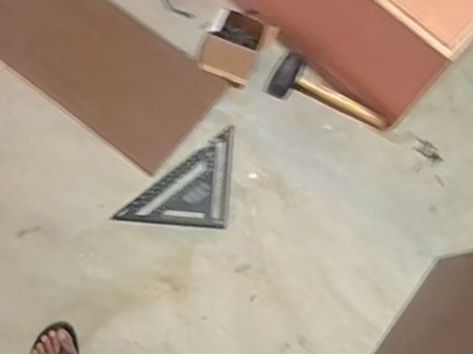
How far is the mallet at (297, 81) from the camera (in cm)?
154.1
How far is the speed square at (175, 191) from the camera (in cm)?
148.2
